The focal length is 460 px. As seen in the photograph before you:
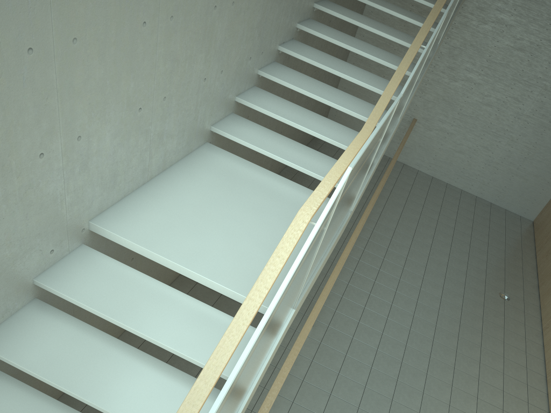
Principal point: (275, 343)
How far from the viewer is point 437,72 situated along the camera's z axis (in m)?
8.28

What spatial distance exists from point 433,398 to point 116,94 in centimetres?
422

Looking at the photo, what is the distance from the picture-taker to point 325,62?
5061mm

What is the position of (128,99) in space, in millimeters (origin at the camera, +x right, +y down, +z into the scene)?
(-952, -1576, 2958)

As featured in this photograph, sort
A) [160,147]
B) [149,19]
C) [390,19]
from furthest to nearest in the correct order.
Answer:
[390,19] > [160,147] > [149,19]

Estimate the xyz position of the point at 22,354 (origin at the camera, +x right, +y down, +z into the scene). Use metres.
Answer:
(-1.49, 0.06, 2.69)

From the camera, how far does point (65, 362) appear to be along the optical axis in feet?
8.98

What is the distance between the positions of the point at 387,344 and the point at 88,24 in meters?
4.31

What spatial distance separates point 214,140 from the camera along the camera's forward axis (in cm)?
456

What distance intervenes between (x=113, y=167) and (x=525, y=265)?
7247 mm

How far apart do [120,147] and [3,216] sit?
104 cm

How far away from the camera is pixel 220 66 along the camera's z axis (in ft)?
13.0

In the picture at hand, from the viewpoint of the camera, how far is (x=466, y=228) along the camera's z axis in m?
8.27

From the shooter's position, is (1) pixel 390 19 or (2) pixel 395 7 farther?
(1) pixel 390 19

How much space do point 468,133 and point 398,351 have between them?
5627 mm

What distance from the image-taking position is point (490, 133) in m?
8.59

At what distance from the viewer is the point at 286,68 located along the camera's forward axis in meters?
5.07

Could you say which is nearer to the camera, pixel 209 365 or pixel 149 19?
pixel 209 365

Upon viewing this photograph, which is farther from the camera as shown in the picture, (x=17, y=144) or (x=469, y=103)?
(x=469, y=103)

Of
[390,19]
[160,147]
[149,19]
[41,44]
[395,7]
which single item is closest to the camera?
[41,44]

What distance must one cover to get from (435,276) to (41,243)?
18.5ft

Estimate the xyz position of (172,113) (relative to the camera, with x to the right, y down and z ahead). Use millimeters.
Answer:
(-798, -1793, 3561)

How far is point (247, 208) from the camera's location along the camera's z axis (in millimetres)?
3814
